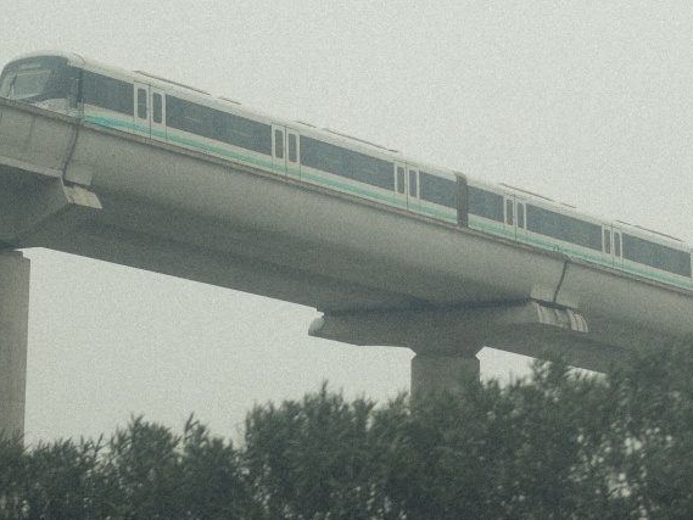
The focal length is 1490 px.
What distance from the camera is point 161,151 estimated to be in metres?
38.7

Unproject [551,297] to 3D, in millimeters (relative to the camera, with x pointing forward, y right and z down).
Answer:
(53733, 7380, 1355)

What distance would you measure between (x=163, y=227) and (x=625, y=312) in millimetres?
22657

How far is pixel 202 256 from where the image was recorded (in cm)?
4466

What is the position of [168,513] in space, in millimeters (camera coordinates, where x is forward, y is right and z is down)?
(28771, -3397, 4830)

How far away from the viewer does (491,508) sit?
90.2 feet

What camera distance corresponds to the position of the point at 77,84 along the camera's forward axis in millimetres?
37954

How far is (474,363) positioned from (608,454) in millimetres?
28520

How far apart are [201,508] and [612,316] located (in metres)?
31.5

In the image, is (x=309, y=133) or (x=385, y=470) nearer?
(x=385, y=470)

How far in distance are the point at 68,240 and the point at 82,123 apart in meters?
5.27

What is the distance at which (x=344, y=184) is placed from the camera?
45.4 meters

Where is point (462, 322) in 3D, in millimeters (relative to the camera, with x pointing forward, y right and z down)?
(53965, 4186, 2238)

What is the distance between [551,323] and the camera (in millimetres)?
52971

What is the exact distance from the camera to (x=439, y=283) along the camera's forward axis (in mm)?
50447

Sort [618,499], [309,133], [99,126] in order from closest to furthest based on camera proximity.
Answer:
[618,499]
[99,126]
[309,133]

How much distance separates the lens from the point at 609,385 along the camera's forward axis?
28.6m

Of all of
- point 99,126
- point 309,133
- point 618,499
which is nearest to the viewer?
point 618,499

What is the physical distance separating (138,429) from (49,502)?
2258mm

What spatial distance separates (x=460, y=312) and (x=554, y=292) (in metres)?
3.46

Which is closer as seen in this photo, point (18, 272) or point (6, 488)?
point (6, 488)

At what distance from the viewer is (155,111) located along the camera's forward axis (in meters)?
39.7

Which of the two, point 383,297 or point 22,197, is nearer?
point 22,197
